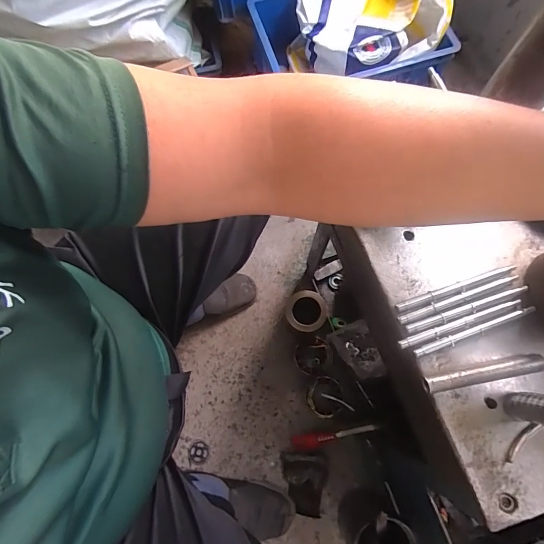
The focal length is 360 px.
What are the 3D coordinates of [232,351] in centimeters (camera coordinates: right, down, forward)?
(-9.7, 19.3, 87.8)

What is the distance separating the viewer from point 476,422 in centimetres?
42.2

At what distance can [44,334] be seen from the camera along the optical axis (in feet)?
0.86

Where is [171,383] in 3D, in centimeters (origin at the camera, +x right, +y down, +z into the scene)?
(-13.0, 14.4, 46.8)

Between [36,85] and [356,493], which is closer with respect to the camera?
[36,85]

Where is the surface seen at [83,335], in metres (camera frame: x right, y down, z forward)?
(-0.153, 0.051, 0.295)

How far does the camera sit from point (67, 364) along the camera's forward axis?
28.1 cm

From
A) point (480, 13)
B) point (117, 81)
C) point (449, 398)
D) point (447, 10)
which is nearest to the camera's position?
point (117, 81)

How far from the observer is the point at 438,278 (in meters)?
0.47

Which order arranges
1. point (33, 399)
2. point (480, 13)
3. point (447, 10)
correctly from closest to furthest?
point (33, 399)
point (447, 10)
point (480, 13)

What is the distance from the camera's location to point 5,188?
204 millimetres

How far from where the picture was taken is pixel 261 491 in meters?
0.76

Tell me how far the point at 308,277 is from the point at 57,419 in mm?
689

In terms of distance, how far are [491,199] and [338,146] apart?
0.359ft

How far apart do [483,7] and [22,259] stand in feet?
4.41

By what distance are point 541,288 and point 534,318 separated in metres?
0.04

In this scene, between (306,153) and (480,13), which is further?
(480,13)

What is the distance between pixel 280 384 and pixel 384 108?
0.73 m

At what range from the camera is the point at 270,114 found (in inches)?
8.63

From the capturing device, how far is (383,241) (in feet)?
1.59

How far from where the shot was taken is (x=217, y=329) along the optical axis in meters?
0.89

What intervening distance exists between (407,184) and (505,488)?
0.39 meters

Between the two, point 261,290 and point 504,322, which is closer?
point 504,322
